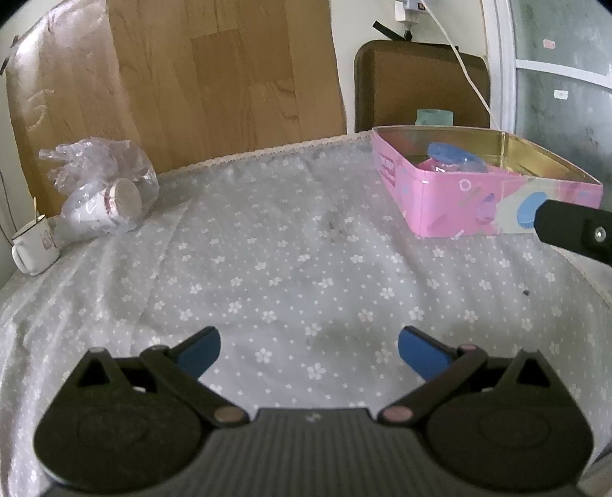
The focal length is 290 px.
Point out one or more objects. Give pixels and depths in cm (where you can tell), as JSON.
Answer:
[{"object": "pink tin box", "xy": [451, 203], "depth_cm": 25.0}, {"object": "wood-pattern board", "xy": [214, 77], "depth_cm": 41.5}, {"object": "white mug", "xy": [34, 245]}]

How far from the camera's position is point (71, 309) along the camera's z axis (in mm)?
232

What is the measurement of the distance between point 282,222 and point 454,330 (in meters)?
0.228

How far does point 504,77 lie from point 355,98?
0.391m

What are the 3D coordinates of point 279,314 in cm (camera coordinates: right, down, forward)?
(-2.5, 3.9, 21.0)

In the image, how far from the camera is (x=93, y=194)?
377mm

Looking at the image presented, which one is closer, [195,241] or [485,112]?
[195,241]

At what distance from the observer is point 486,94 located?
51.2 centimetres

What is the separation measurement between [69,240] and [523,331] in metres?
0.667

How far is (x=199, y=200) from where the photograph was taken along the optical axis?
1.489 ft

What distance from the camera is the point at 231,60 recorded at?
1.326 feet

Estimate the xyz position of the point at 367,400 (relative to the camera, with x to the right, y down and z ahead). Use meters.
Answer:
(0.031, 0.079, 0.149)

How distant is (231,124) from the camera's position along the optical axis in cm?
48.0

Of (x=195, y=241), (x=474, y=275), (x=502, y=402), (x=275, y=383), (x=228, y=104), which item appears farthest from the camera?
(x=228, y=104)

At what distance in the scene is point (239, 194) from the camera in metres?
0.450

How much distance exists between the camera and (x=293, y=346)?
18.6cm

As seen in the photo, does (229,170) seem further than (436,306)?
Yes

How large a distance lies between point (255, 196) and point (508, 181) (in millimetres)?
350
